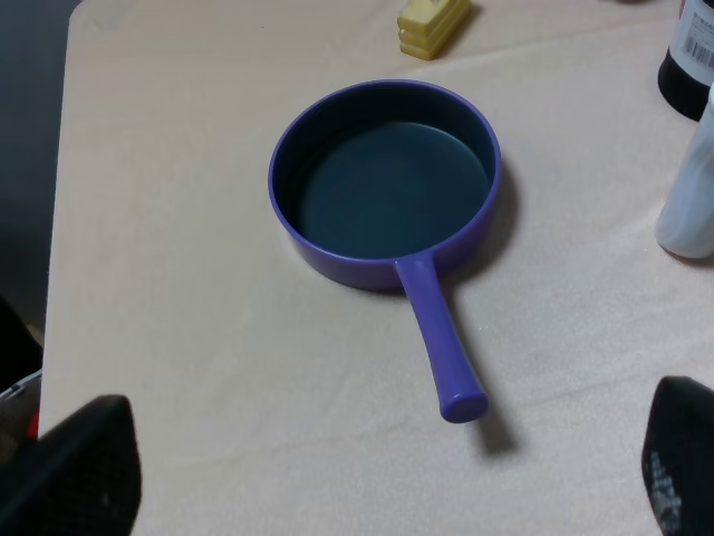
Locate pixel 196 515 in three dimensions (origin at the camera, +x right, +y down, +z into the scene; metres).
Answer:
(-0.083, 0.131, 0.359)

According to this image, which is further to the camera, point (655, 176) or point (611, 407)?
point (655, 176)

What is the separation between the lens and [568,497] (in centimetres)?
33.8

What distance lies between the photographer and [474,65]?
50.6 centimetres

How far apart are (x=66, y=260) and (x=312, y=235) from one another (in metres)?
0.170

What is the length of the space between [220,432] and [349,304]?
0.105 metres

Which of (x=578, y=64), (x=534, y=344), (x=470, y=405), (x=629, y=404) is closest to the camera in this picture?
(x=470, y=405)

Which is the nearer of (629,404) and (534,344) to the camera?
(629,404)

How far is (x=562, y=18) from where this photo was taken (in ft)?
1.698

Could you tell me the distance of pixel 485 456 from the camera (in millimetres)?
354

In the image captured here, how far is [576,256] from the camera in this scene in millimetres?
409

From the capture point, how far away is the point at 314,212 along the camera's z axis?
45.0cm

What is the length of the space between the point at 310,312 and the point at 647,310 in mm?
194

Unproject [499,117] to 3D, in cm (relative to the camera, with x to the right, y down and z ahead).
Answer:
(10.0, -10.3, 47.6)

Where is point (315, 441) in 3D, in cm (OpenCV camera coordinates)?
(-2.2, 9.6, 37.0)

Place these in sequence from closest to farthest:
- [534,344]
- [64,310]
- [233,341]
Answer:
1. [534,344]
2. [233,341]
3. [64,310]

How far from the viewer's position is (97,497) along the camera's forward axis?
0.298 ft

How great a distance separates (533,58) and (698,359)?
248mm

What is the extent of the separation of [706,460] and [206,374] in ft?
1.114

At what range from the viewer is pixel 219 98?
0.526m

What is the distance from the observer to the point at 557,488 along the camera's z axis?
0.341 metres

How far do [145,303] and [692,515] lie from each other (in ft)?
1.262
